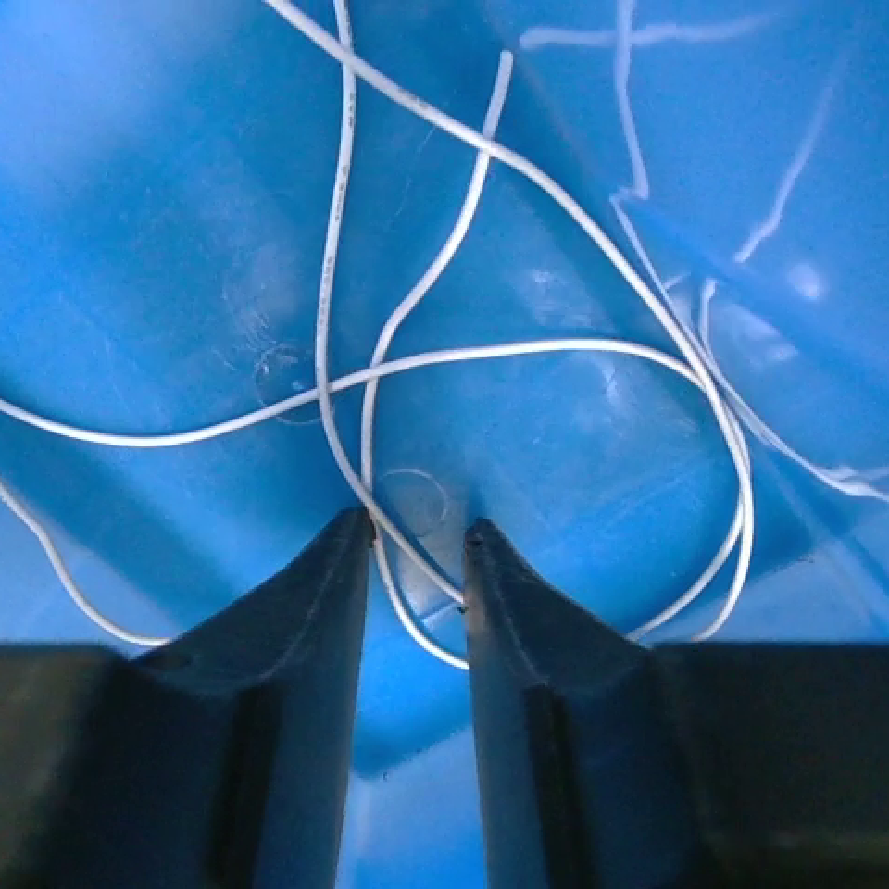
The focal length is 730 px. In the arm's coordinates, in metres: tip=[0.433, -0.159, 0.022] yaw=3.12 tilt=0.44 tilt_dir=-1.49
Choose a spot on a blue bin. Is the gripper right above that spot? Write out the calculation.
Blue bin: at (84, 186)
Going straight down, the gripper lands at: (414, 524)
Offset right in the picture ≈ -0.056 m
Offset up in the picture ≈ 0.067 m
Picture right, in the arm's axes = (cos(yaw), sin(yaw)) = (cos(3.12), sin(3.12)) = (-1.000, 0.022)
Picture up, in the arm's axes = (-sin(yaw), cos(yaw)) = (-0.022, -1.000)
Move = offset right · picture right + offset up · picture up = -0.056 · (-1.000, 0.022) + 0.067 · (-0.022, -1.000) = (0.055, -0.068) m
Target = tip + move = (0.433, -0.159) + (0.055, -0.068) = (0.488, -0.227) m
Distance to move = √(0.055² + (-0.068)²) = 0.087 m
Lined up (within 0.02 m)? 0.087 ≥ 0.02, so no
